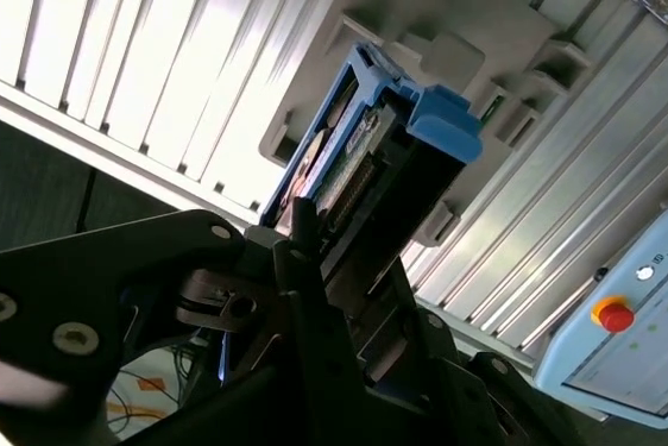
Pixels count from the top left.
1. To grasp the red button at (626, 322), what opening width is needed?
0.04 m wide.
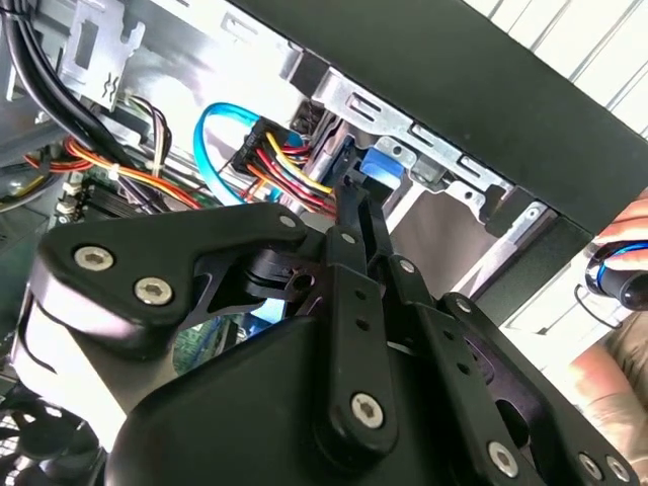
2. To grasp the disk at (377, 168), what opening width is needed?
0.01 m wide.
